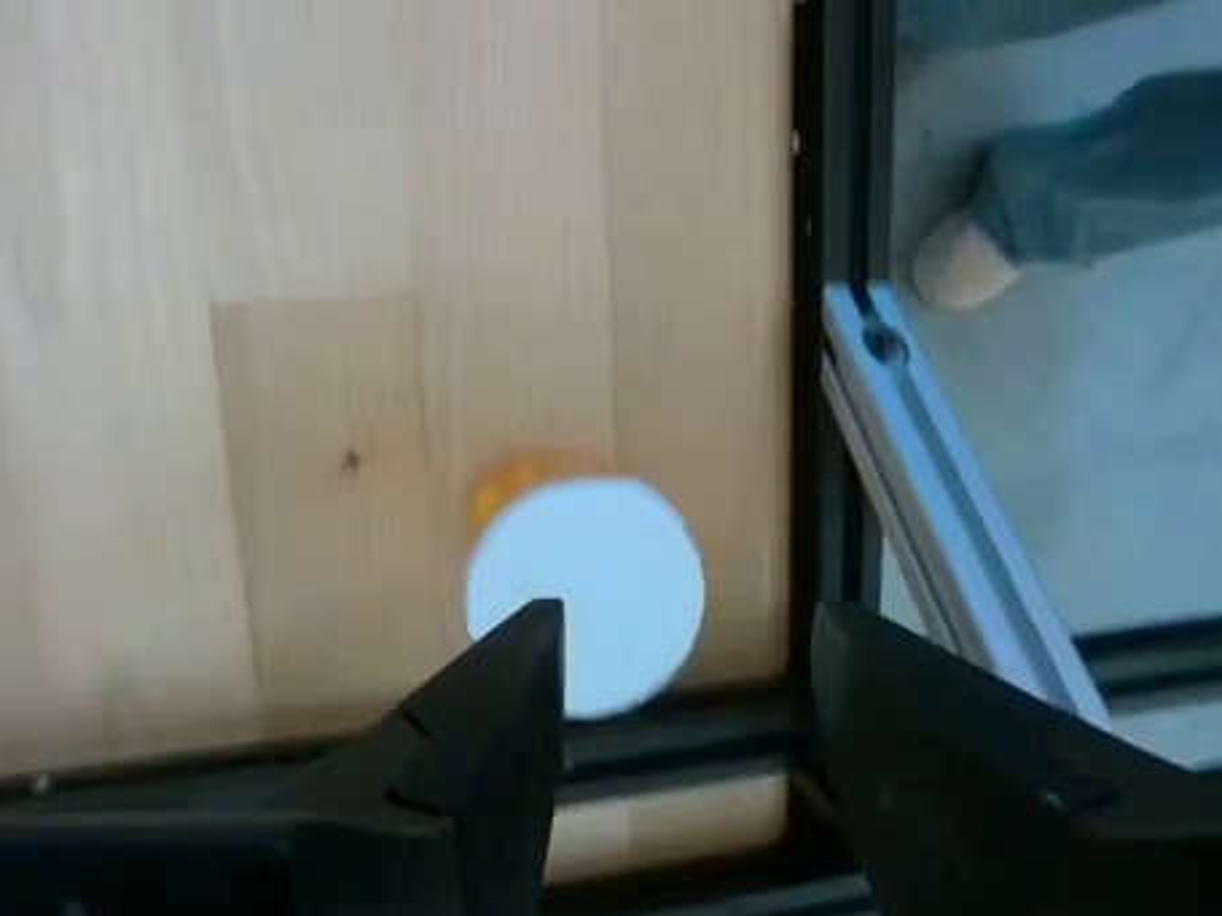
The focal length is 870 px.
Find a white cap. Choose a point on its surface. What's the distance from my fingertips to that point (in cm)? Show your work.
Where the fingertips would meet: at (684, 643), depth ~ 11.0 cm
White cap: at (586, 546), depth ~ 15.9 cm
Forward = object depth - fingertip depth = 15.9 - 11.0 = 4.9 cm
Right of the fingertips ~ -1.3 cm
Down from the fingertips ~ -0.9 cm
Total distance = sqrt(forward**2 + right**2 + down**2) = sqrt(4.9**2 + (-1.3)**2 + (-0.9)**2) = 5.1 cm
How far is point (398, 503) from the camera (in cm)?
21.6
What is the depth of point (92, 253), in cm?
19.1
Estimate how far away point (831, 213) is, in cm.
22.5
